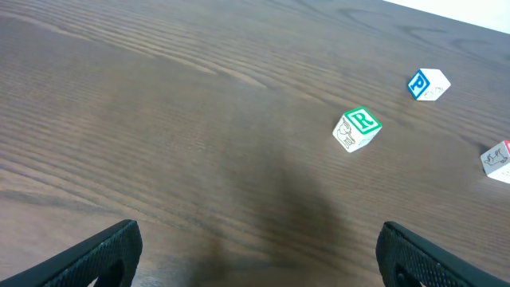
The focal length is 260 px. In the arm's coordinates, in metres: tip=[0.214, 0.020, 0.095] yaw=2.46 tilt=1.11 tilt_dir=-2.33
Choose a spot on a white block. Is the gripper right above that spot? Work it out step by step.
White block: at (495, 158)
Spot straight below the gripper: (230, 283)
Error right in the picture ~ 0.270 m
Error up in the picture ~ 0.124 m
Picture right, in the arm's axes = (cos(yaw), sin(yaw)) = (cos(2.46), sin(2.46)) = (-0.777, 0.630)
Picture up, in the arm's axes = (-sin(yaw), cos(yaw)) = (-0.630, -0.777)
Move = error right * picture right + error up * picture up = 0.270 * (-0.777, 0.630) + 0.124 * (-0.630, -0.777) = (-0.288, 0.074) m
Goal = tip + move = (0.214, 0.020) + (-0.288, 0.074) = (-0.074, 0.094) m
Length of the move = sqrt((-0.288)**2 + 0.074**2) = 0.297 m
Lined up (within 0.02 m)? 0.297 >= 0.02, so no
